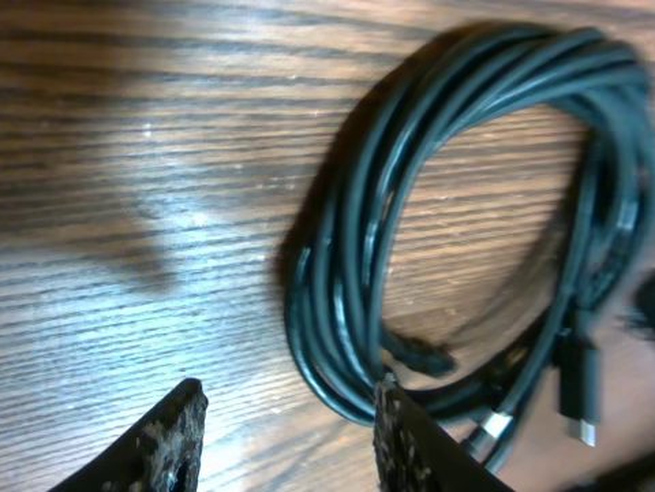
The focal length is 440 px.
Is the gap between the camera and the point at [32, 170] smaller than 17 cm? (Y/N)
Y.
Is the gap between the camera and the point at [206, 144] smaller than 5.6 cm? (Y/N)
N.
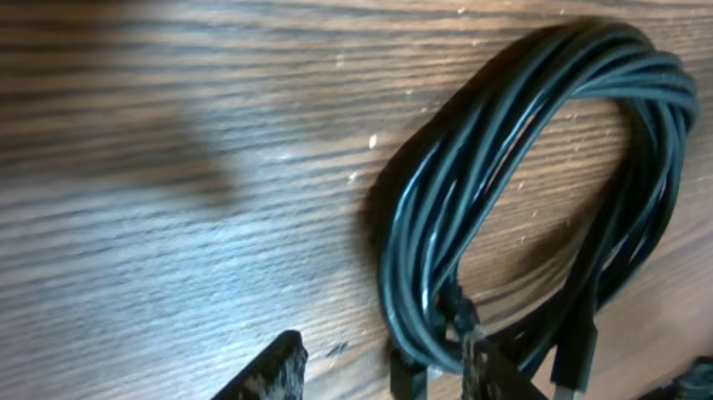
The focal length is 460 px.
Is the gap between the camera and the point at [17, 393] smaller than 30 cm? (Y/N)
Y.
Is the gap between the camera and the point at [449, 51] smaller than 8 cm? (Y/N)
N.
